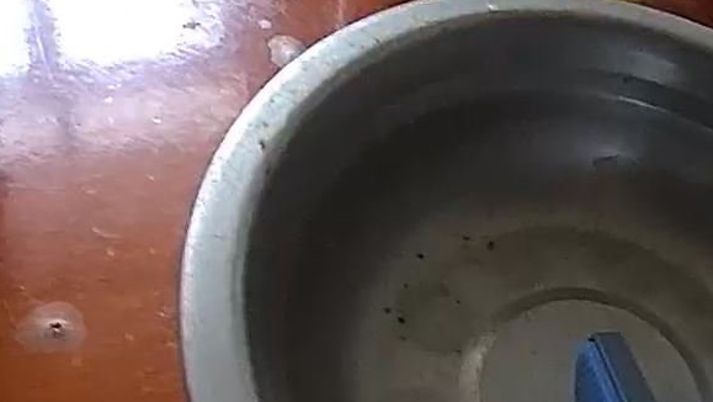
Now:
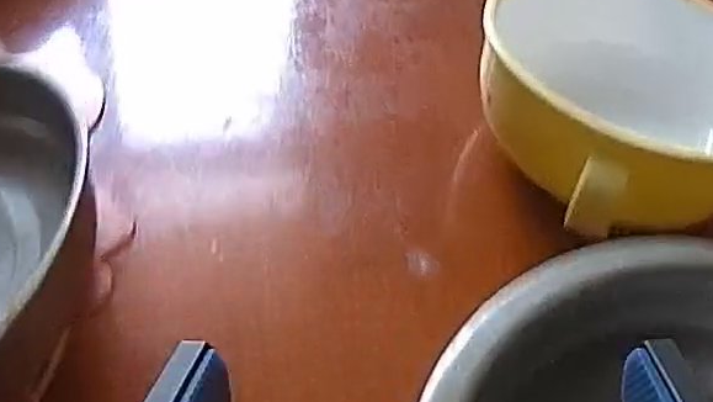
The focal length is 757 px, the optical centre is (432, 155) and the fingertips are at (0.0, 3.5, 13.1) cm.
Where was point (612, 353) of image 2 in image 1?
[491, 121]
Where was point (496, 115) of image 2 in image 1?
out of view
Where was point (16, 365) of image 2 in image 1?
out of view
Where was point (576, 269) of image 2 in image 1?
[440, 9]
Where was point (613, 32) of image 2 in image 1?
out of view
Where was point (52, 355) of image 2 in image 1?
out of view
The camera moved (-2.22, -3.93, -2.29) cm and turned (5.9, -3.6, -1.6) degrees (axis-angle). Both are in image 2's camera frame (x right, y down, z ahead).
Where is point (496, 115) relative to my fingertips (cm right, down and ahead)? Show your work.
Match in image 1: out of view, so can't triangulate
Estimated depth: about 24.0 cm
Right of the camera = (x - centre x) * depth / focal length = (496 - 432) * 24.0 / 757 = 2.0 cm
Down from the camera = (y - centre y) * depth / focal length = (115 - 155) * 24.0 / 757 = -1.3 cm
Offset = (right, down, depth) - fingertips = (2.0, -1.3, 24.0) - (0.0, 3.5, 13.1) = (2.0, -4.8, 10.9) cm
Would closing now pinch that exact spot? no
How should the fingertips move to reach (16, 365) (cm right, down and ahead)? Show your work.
Match in image 1: out of view, so can't triangulate
Estimated depth: about 12.5 cm
Right of the camera: about -7.9 cm
Down from the camera: about 4.0 cm
Offset = (right, down, depth) - fingertips = (-7.9, 4.0, 12.5) - (0.0, 3.5, 13.1) = (-7.9, 0.5, -0.6) cm
Would closing now pinch that exact spot? no
